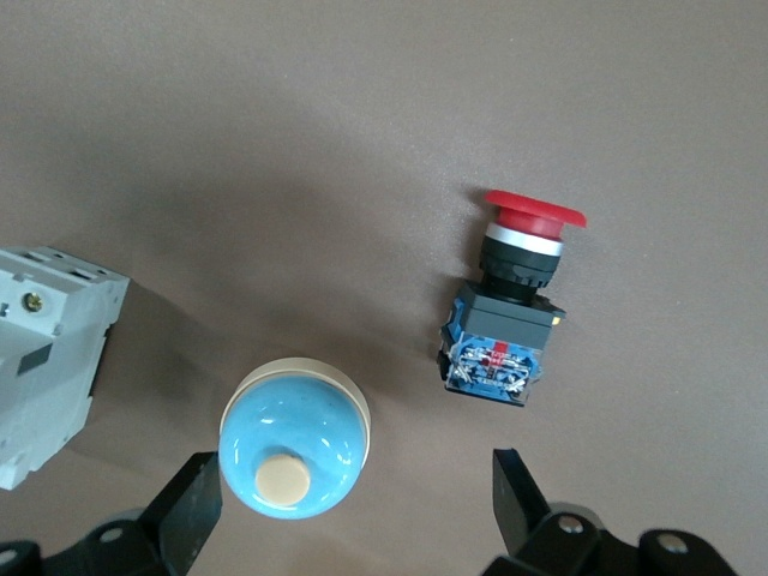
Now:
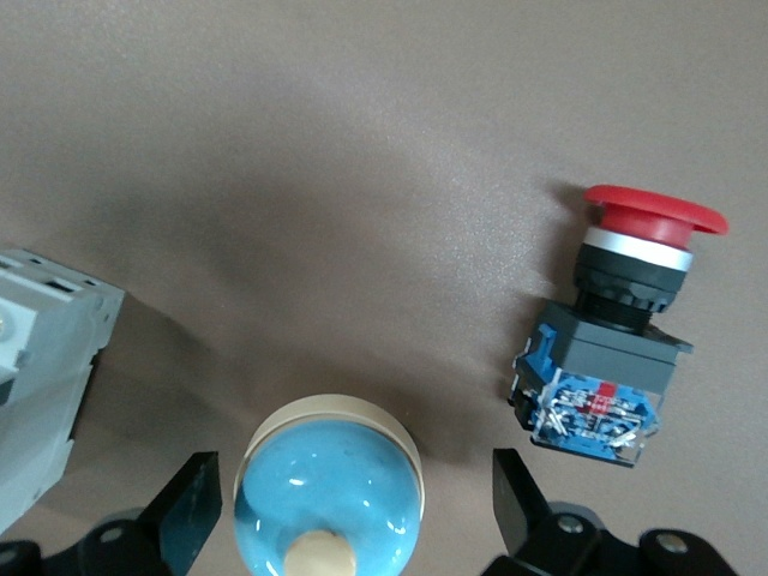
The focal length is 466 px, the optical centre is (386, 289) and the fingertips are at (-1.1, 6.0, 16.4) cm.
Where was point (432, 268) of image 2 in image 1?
[373, 255]
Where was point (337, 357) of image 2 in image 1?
[300, 327]
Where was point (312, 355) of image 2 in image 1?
[280, 326]
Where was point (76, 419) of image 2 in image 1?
[94, 380]
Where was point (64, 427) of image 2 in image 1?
[85, 387]
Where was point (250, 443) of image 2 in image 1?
[232, 395]
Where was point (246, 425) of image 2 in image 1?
[229, 382]
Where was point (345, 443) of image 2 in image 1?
[303, 392]
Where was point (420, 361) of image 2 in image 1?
[365, 329]
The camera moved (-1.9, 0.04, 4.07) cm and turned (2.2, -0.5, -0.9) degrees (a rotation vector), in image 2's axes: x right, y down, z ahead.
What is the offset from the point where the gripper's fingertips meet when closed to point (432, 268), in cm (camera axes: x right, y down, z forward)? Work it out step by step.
Same point in image 1: (373, 255)
Lens distortion: small
Without the rotation = (373, 255) rotated by (-2.2, 0.5, 0.9) degrees = (377, 273)
Disparity in x = 377 - 432 = -55 px
Pixels from centre = 377 - 386 = -9 px
Depth = (focal length * move right - pixels from centre * move ahead) / disparity = (466 * (-1.9) - (-9) * 4.07) / (-55) = (-885.4 - (-36.63)) / (-55) = -848.77 / (-55) = 15.4 cm
Right of the camera = (x - centre x) * depth / focal length = (432 - 386) * 15.4 / 466 = 1.5 cm
Down from the camera = (y - centre y) * depth / focal length = (268 - 289) * 15.4 / 466 = -0.7 cm
From the fingertips = (right, down, depth) - fingertips = (1.5, -0.7, 15.4) - (-1.1, 6.0, 16.4) = (2.6, -6.7, -1.0) cm
Would the fingertips close on that exact spot? no
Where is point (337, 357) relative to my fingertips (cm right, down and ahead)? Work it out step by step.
Same point in image 1: (300, 327)
Lens distortion: small
Without the rotation = (300, 327) rotated by (-2.2, 0.5, 0.9) degrees = (303, 344)
Disparity in x = 303 - 337 = -34 px
Pixels from centre = 303 - 386 = -83 px
Depth = (focal length * move right - pixels from centre * move ahead) / disparity = (466 * (-1.9) - (-83) * 4.07) / (-34) = (-885.4 - (-337.81)) / (-34) = -547.59 / (-34) = 16.1 cm
Right of the camera = (x - centre x) * depth / focal length = (337 - 386) * 16.1 / 466 = -1.7 cm
Down from the camera = (y - centre y) * depth / focal length = (357 - 289) * 16.1 / 466 = 2.3 cm
From the fingertips = (right, down, depth) - fingertips = (-1.7, 2.3, 16.1) - (-1.1, 6.0, 16.4) = (-0.6, -3.7, -0.3) cm
Would the fingertips close on that exact spot? no
